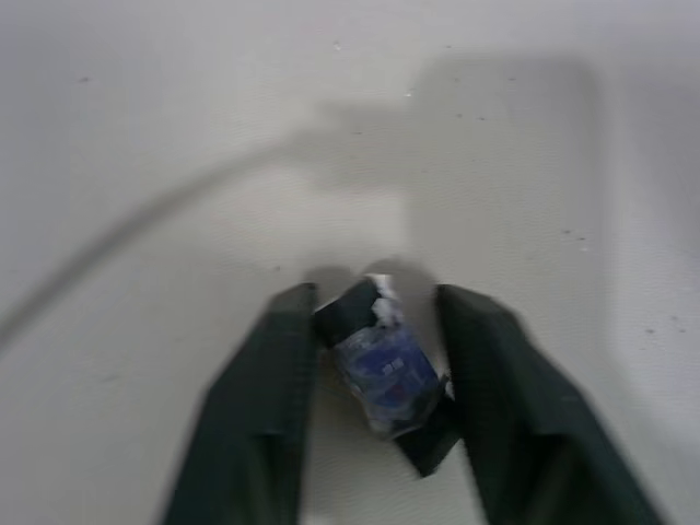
How far off is the surface at <521, 275> from whoever took this picture? -> 0.108 metres
Range to the surface at <439, 193>? -> 0.112 metres
How far from the camera would you say the surface at <347, 208> is? -> 0.110 metres
is the surface at <350, 143> closer than 0.26 metres to the camera
Answer yes or no. -> Yes
Distance from the surface at <521, 275> to the surface at <347, 208>? -> 0.047 metres
Depth estimate for the surface at <644, 411>, please. -> 0.102 metres
The surface at <350, 143> and the surface at <439, 193>: distance? -> 0.027 metres
